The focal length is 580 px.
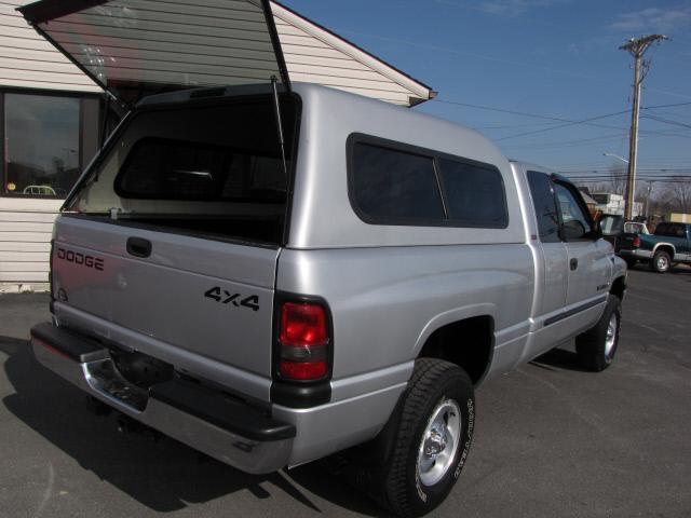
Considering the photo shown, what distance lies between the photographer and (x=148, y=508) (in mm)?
2887

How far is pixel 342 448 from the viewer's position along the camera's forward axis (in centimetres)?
249

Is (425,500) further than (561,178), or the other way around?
(561,178)

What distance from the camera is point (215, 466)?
3.37 metres

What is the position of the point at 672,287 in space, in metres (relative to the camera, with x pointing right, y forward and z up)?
(8.47, 15.02, -0.74)

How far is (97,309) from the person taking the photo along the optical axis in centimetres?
303

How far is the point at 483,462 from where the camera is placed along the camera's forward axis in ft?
12.0

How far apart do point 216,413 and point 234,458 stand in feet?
0.61

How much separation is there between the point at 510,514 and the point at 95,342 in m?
2.38

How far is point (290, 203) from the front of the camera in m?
2.34

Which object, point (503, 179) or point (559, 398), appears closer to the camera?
point (503, 179)

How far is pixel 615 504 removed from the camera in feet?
10.6

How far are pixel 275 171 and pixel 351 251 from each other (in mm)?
1955

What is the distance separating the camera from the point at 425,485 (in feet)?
9.71

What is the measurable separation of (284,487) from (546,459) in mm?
1749

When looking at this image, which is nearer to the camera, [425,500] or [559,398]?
[425,500]

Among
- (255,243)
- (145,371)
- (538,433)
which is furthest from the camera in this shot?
(538,433)

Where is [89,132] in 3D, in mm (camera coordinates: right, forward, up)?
(-3593, 8117, 1777)

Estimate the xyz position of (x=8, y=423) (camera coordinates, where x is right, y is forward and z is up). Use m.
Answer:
(-2.19, 3.77, -1.07)

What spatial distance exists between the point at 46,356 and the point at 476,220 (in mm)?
2521

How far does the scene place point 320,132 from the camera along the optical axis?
2439 mm

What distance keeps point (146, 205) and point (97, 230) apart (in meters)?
1.07

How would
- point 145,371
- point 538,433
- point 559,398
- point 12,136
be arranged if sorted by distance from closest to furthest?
point 145,371, point 538,433, point 559,398, point 12,136
